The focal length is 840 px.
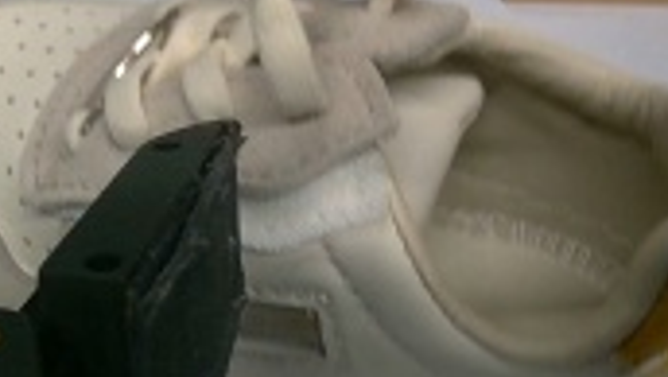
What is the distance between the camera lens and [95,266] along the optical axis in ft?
0.235

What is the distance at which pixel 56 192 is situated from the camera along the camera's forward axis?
138 mm

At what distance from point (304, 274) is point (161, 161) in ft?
0.094

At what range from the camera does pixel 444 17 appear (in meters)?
0.130

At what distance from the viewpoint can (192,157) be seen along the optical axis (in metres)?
0.091

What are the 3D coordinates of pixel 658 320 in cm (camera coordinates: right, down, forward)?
(4.3, 1.8, 11.0)

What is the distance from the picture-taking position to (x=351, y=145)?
108 mm

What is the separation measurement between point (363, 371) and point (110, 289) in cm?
6.7

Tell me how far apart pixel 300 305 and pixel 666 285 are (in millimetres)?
49

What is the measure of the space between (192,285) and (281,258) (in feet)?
0.098

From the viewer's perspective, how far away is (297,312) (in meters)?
0.120

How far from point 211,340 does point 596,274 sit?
6.9 centimetres

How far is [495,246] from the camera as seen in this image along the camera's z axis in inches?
5.64

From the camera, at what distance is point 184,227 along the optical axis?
81 millimetres

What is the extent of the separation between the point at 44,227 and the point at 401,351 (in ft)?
0.219

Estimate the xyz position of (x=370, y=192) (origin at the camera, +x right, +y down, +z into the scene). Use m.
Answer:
(0.005, 0.000, 0.112)

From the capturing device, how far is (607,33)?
221 mm

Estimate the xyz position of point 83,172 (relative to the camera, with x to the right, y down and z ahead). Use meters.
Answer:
(-0.039, -0.003, 0.135)
